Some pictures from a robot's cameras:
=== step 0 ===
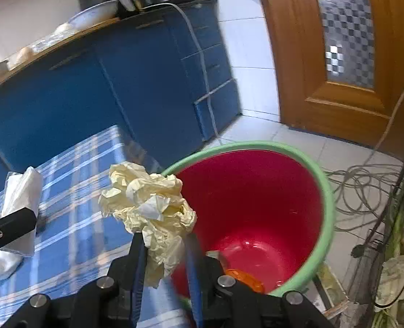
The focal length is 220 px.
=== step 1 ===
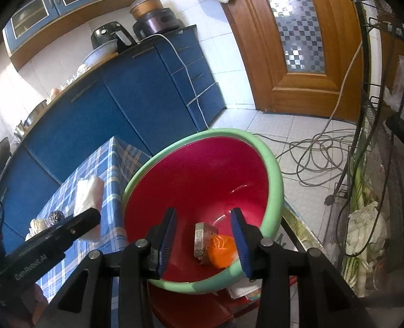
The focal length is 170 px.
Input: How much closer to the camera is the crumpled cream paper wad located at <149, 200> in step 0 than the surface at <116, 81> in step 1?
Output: 55.3 centimetres
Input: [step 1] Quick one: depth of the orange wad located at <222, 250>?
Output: 32.5 centimetres
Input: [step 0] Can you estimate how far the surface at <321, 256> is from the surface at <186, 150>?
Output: 103.4 centimetres
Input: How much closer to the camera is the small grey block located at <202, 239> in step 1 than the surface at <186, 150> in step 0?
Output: 83.0 centimetres
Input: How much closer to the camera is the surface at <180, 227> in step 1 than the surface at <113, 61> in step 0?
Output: 37.4 centimetres
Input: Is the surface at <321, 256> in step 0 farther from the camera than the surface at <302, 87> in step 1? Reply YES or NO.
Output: NO
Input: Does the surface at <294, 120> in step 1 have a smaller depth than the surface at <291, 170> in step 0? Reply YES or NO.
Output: NO
